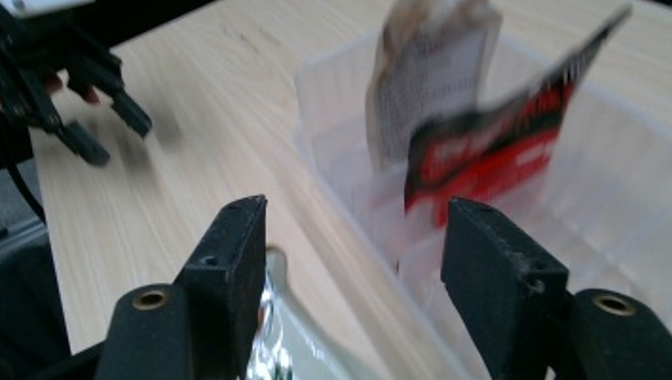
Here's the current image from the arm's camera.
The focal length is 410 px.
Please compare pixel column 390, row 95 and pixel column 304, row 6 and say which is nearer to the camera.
pixel column 390, row 95
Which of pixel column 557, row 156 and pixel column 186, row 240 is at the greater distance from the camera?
pixel column 186, row 240
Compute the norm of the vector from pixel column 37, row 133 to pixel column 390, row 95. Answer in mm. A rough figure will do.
about 416 mm
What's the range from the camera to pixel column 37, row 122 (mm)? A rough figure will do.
about 302 mm
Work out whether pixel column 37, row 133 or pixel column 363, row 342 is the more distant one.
pixel column 37, row 133
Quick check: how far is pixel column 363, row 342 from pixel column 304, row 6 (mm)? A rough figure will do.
about 428 mm
